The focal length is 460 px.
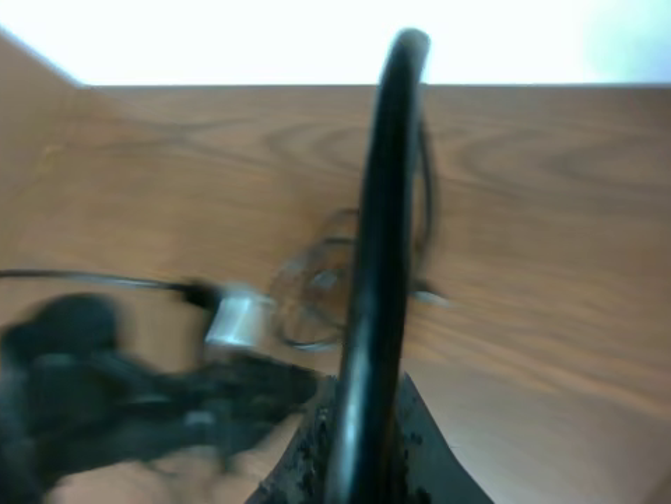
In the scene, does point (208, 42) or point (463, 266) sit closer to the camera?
point (463, 266)

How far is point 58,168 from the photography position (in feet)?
2.935

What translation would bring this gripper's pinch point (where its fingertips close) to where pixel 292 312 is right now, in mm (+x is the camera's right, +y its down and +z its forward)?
(-57, 44, 491)

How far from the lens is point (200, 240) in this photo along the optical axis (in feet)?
2.252

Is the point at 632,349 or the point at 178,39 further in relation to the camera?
the point at 178,39

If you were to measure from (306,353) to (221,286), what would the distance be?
168 millimetres

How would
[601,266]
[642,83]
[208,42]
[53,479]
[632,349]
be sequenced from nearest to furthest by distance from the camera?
1. [53,479]
2. [632,349]
3. [601,266]
4. [642,83]
5. [208,42]

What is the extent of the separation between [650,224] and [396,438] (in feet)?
1.625

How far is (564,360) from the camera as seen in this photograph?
1.453 feet

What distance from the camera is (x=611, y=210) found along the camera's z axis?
46.5 centimetres

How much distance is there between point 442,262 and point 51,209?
0.741m

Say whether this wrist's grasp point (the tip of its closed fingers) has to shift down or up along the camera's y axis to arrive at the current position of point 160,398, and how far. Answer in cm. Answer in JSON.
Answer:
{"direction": "down", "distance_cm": 6.8}

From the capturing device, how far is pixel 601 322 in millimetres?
438

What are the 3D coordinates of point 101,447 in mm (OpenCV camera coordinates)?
(-153, 128, 303)

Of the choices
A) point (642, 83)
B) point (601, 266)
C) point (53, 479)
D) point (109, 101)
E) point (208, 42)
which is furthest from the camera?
point (109, 101)

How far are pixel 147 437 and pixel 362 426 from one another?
11.95 inches

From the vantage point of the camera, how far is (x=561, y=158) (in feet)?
1.647

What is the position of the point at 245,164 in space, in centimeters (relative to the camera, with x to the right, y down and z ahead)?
(-13.6, -13.3, 69.6)

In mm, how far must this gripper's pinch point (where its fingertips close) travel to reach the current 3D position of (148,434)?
272

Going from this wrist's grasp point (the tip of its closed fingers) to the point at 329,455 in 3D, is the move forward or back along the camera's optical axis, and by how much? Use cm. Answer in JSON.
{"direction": "back", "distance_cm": 3.3}

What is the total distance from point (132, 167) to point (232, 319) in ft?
1.895

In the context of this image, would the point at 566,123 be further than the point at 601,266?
Yes

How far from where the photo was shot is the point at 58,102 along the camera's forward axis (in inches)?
35.65

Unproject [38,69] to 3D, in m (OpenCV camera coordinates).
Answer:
(-0.554, -0.341, 0.864)

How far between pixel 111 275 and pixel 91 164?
24.4 cm

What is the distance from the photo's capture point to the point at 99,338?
0.911 feet

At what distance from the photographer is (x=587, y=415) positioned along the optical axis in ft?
1.382
